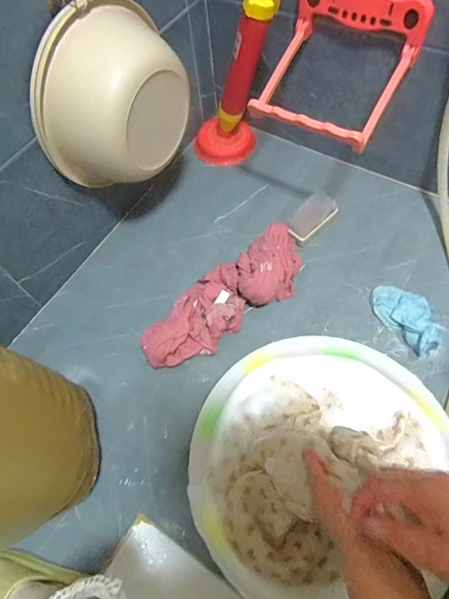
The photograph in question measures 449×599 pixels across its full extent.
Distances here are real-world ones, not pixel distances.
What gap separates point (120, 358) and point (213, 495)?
31.3 centimetres

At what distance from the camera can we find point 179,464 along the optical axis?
648 millimetres

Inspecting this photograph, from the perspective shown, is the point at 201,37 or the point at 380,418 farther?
the point at 201,37

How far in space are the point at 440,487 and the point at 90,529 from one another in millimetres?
522

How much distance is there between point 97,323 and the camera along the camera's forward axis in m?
0.770

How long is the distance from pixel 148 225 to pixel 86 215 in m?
0.135

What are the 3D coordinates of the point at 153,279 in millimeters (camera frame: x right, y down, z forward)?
(-147, -41, 809)

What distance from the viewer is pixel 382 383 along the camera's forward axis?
1.893 ft

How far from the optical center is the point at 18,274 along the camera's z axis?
0.715 m

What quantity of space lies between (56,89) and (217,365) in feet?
1.675

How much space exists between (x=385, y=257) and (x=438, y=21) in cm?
40.0

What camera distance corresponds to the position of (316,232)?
806mm

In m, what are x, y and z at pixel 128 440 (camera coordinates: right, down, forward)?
(-0.163, 0.239, 0.661)

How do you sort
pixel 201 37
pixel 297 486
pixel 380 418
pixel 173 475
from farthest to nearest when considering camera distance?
pixel 201 37
pixel 173 475
pixel 380 418
pixel 297 486

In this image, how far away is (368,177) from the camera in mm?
889

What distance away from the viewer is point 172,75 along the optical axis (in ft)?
2.061

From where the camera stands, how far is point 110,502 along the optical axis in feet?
2.013

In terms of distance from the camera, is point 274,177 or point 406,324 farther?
point 274,177

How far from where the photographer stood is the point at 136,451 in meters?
0.653

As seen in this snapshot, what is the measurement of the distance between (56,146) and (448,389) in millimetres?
761

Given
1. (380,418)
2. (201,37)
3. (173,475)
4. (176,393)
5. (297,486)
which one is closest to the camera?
(297,486)

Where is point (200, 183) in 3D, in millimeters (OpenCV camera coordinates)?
(-56, -274, 920)

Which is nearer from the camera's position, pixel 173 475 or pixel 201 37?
pixel 173 475
